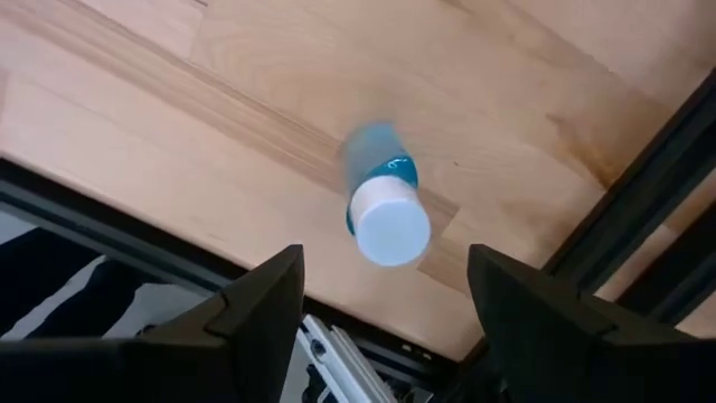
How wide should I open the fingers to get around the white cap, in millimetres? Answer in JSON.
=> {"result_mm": 21}
